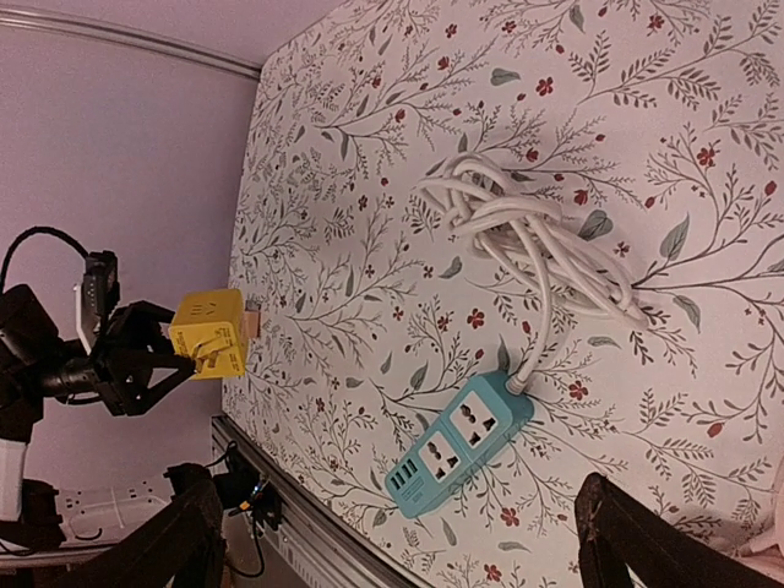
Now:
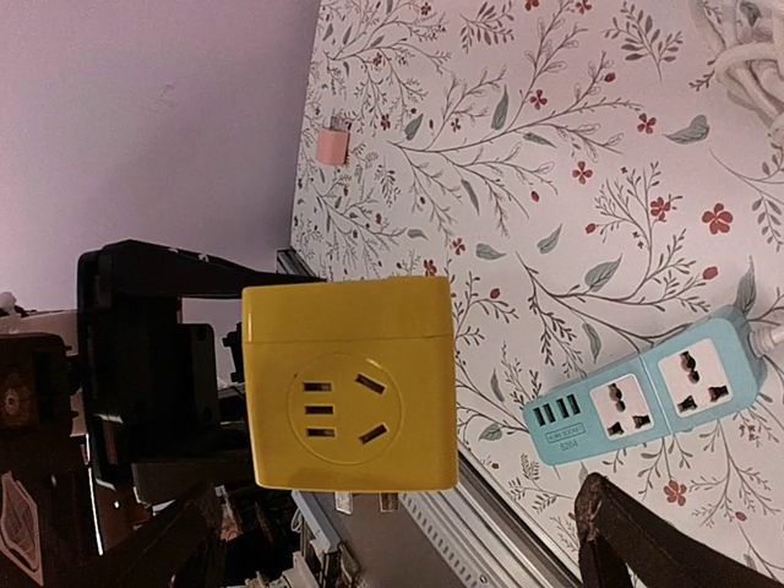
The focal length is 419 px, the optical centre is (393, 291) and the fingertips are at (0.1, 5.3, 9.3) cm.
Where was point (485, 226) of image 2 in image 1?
[349, 364]
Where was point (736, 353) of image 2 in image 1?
[491, 394]
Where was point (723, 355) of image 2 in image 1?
[483, 398]
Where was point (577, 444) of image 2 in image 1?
[422, 494]
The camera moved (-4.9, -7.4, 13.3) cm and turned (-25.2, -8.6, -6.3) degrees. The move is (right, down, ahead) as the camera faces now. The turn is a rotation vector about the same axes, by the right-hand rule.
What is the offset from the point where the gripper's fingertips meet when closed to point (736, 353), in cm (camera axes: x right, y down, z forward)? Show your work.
In image 1: (491, 394)
Lens distortion: too large to triangulate
Estimated depth ≈ 14.9 cm
Right of the camera ≈ 16.1 cm
Down from the camera ≈ 2.9 cm
Offset = (right, down, depth) - fingertips = (16.1, 2.9, 14.9) - (0.1, 5.3, 9.3) = (16.0, -2.4, 5.6) cm
Between the fingers? no
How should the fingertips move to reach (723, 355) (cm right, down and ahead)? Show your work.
In image 1: (483, 398)
Lens distortion: too large to triangulate
Estimated depth ≈ 15.6 cm
Right of the camera ≈ 15.8 cm
Down from the camera ≈ 3.1 cm
Offset = (right, down, depth) - fingertips = (15.8, 3.1, 15.6) - (0.1, 5.3, 9.3) = (15.7, -2.2, 6.3) cm
Between the fingers? no
